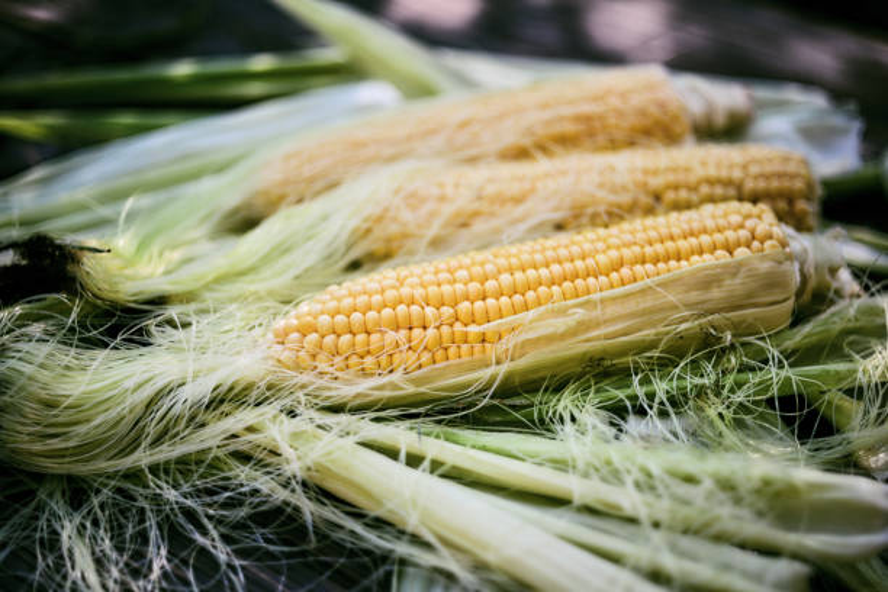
depth from camera for the corn cob near (534, 285)
Give it in centimetres. A rough figure will do. Leave out the unit. Answer: 22
Tell me the actual length of the corn cob near (534, 285). Give it in centimetres. A rough figure will do. Leave out the unit. Answer: 17
